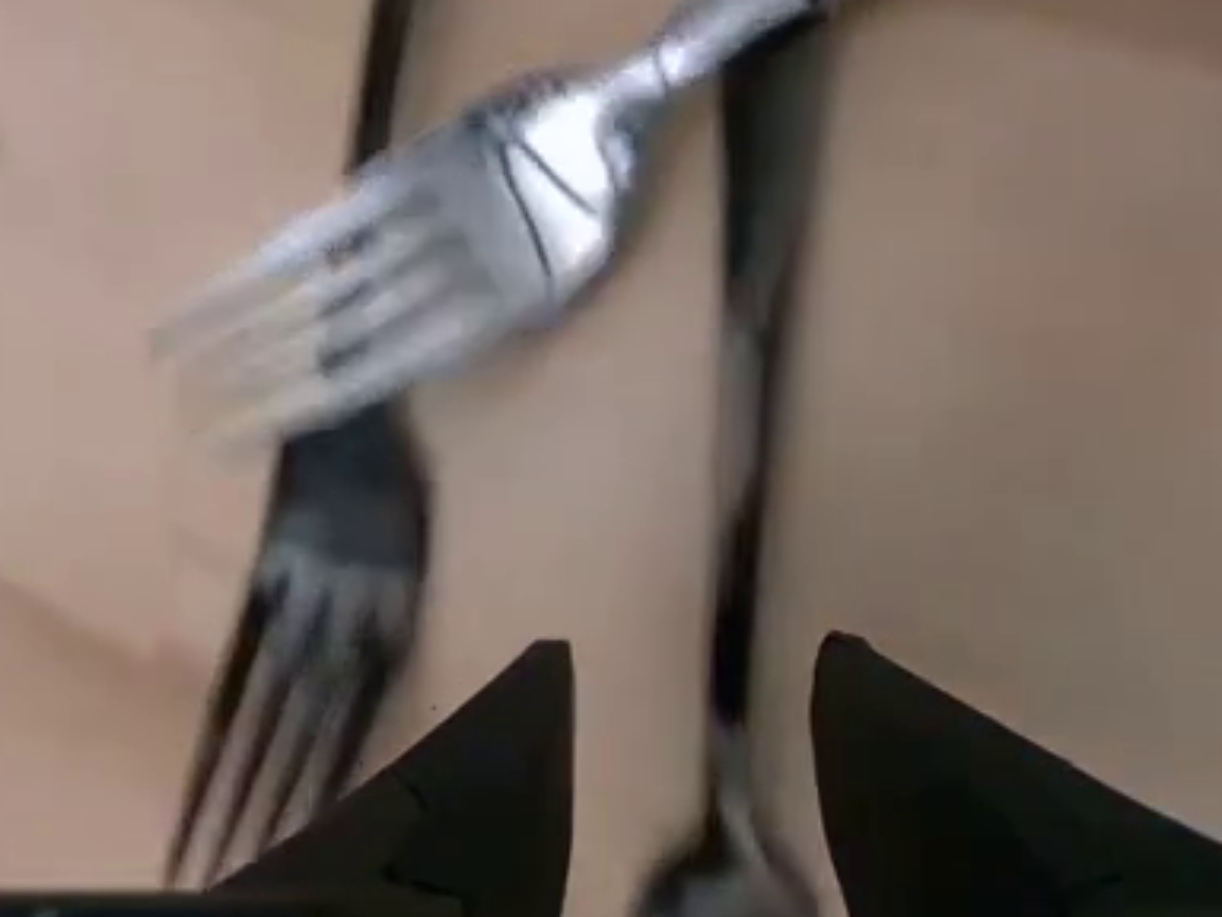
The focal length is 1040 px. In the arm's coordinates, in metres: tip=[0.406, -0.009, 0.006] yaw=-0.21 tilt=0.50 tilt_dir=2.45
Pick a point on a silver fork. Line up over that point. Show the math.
Silver fork: at (463, 249)
Where the gripper would land: (738, 649)
Offset right in the image ~ -0.036 m
Offset up in the image ~ 0.045 m
Image right, in the arm's axes = (cos(yaw), sin(yaw)) = (cos(-0.21), sin(-0.21)) = (0.978, -0.208)
Image up, in the arm's axes = (-sin(yaw), cos(yaw)) = (0.208, 0.978)
Move = offset right * image right + offset up * image up = -0.036 * (0.978, -0.208) + 0.045 * (0.208, 0.978) = (-0.026, 0.051) m
Goal = tip + move = (0.406, -0.009) + (-0.026, 0.051) = (0.380, 0.042) m
Distance to move = sqrt((-0.026)**2 + 0.051**2) = 0.057 m
Lined up to begin with (within 0.02 m)? 0.057 >= 0.02, so no
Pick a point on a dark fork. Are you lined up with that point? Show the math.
Dark fork: at (319, 641)
Where the gripper would land: (738, 649)
Offset right in the image ~ -0.060 m
Offset up in the image ~ -0.007 m
Image right, in the arm's axes = (cos(yaw), sin(yaw)) = (cos(-0.21), sin(-0.21)) = (0.978, -0.208)
Image up, in the arm's axes = (-sin(yaw), cos(yaw)) = (0.208, 0.978)
Move = offset right * image right + offset up * image up = -0.060 * (0.978, -0.208) + (-0.007) * (0.208, 0.978) = (-0.060, 0.006) m
Goal = tip + move = (0.406, -0.009) + (-0.060, 0.006) = (0.346, -0.003) m
Distance to move = sqrt((-0.060)**2 + 0.006**2) = 0.060 m
Lined up (within 0.02 m)? 0.060 >= 0.02, so no
